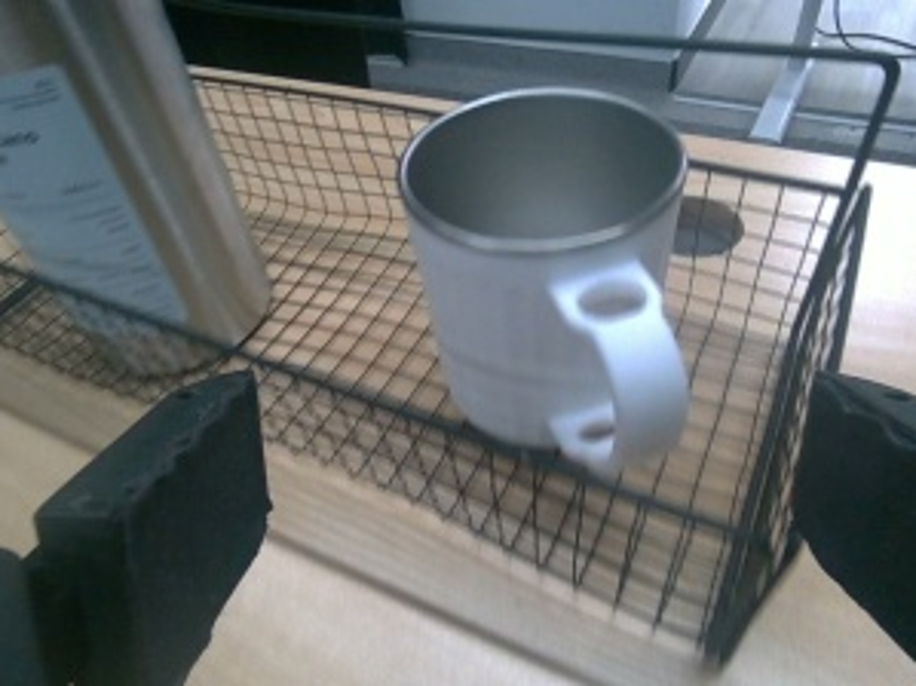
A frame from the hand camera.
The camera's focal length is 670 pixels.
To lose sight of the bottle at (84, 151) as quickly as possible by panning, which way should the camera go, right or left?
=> right
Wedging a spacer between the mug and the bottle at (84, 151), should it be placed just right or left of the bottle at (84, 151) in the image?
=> right
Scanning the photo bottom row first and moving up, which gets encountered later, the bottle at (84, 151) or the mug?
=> the bottle
